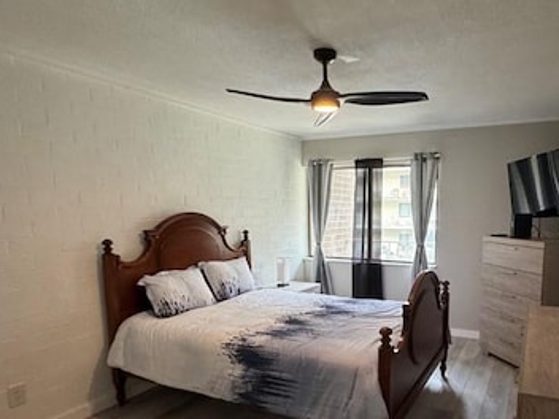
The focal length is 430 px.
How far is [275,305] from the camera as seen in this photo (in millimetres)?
3522

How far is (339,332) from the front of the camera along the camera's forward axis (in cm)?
273

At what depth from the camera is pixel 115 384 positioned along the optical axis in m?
3.24

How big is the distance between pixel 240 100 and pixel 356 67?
1.27m

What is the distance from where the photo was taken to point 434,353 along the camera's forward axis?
300cm

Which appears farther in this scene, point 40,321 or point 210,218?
point 210,218

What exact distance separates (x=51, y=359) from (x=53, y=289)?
443 millimetres

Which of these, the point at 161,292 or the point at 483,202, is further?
the point at 483,202

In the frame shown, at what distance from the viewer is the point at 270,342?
2611 mm

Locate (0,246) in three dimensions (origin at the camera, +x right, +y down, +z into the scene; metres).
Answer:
(-1.53, 0.24, 2.81)

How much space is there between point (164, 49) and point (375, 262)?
3179 mm

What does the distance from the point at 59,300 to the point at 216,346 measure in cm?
108

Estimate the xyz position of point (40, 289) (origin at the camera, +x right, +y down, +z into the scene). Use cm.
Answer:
(-142, 52, 296)

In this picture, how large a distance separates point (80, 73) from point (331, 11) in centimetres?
188

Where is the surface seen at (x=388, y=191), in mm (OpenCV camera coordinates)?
(1276, -197, 4909)

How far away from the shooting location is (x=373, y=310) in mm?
3288

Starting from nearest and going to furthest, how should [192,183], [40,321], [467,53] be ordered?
[467,53] → [40,321] → [192,183]

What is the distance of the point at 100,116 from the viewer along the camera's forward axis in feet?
11.0

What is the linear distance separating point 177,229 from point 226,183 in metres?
0.82

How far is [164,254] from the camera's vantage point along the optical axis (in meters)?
3.65

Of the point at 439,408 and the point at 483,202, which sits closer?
the point at 439,408

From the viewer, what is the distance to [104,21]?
243cm

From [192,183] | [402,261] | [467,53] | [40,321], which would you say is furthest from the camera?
[402,261]
